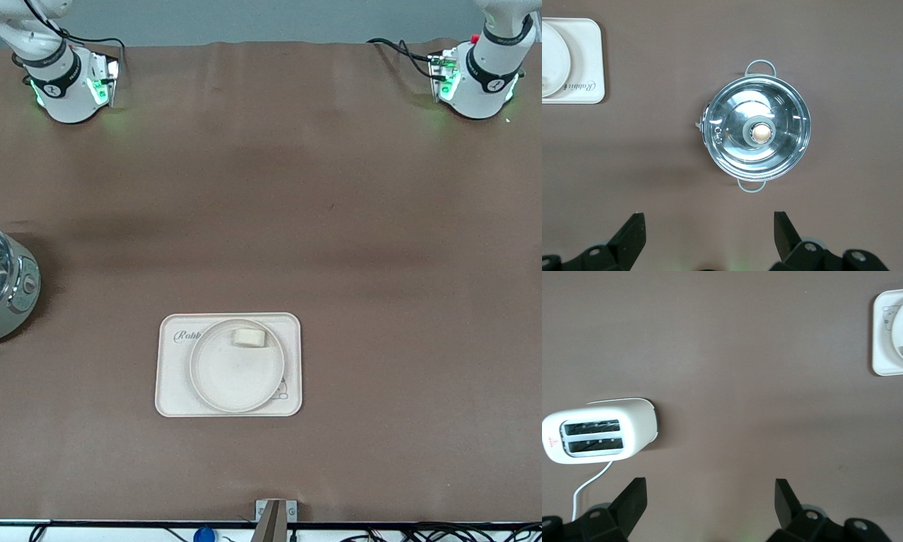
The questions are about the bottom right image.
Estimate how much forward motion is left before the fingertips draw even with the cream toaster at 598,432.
34.2 centimeters.
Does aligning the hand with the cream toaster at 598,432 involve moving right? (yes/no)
No.
